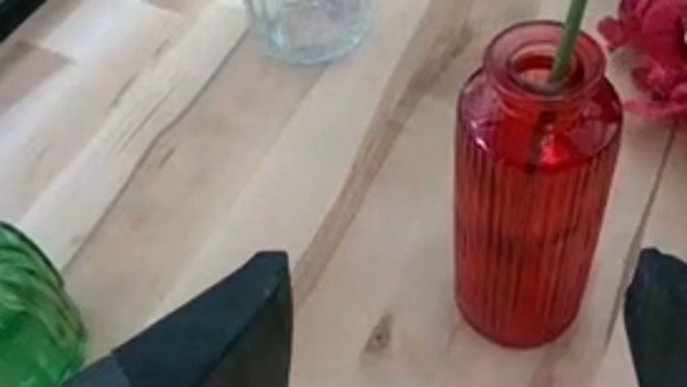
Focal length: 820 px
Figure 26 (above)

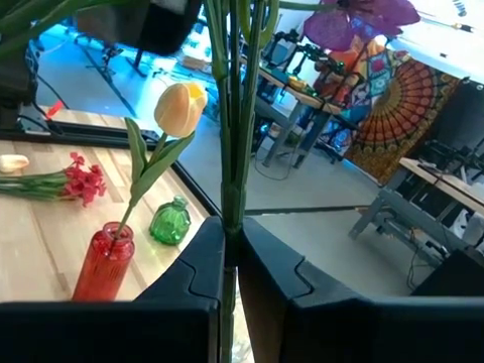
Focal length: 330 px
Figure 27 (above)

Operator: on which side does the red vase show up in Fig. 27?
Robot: left
